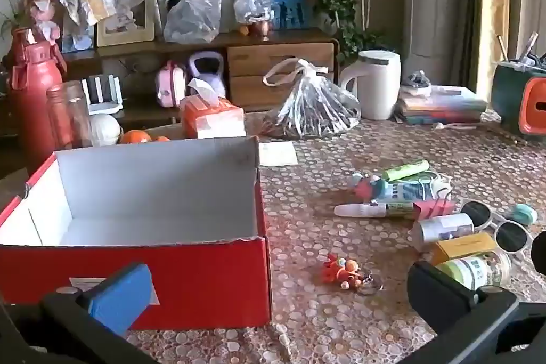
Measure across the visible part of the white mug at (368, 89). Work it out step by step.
Real span: about 14.5 cm
Edges: (365, 118), (373, 50)
Span in pixels = sqrt((373 - 365)^2 + (118 - 50)^2) = 68 px
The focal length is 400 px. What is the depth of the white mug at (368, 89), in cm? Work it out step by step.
Depth = focal length * real span / span in pixels = 400 * 14.5 / 68 = 85.3 cm
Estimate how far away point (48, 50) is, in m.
0.557
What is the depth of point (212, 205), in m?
0.525
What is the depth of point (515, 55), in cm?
157.8
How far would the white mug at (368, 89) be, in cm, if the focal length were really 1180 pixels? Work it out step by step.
Depth = focal length * real span / span in pixels = 1180 * 14.5 / 68 = 251.6 cm
